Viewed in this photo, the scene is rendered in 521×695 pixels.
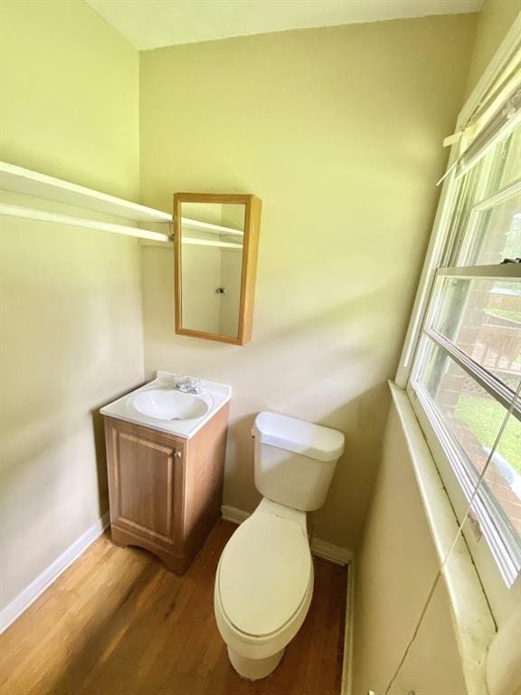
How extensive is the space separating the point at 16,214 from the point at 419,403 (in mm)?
1509

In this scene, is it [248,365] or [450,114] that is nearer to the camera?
[450,114]

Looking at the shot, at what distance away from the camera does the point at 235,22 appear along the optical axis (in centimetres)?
119

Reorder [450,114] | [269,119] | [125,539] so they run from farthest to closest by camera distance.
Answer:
[125,539], [269,119], [450,114]

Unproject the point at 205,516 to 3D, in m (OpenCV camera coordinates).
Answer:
(-0.31, 0.97, 1.68)

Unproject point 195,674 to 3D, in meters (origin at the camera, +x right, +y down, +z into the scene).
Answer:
(-0.26, 1.34, 1.19)

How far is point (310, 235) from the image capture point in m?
1.35

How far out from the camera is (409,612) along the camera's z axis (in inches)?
28.2

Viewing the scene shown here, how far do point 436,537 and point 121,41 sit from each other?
7.10ft

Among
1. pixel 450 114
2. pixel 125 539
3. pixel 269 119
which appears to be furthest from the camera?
pixel 125 539

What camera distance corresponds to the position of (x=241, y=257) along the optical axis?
140 cm

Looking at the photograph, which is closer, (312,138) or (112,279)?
(312,138)

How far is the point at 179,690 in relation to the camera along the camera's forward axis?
115cm

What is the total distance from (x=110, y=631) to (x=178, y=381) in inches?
45.5

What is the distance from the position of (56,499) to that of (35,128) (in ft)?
5.19

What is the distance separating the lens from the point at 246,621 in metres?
1.00

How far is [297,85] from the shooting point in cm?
124

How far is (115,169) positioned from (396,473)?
5.94 ft

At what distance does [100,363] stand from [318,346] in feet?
3.70

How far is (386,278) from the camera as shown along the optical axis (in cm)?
130

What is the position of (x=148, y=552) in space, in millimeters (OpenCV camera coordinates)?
(-633, 1161, 1656)

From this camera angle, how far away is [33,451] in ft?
4.15
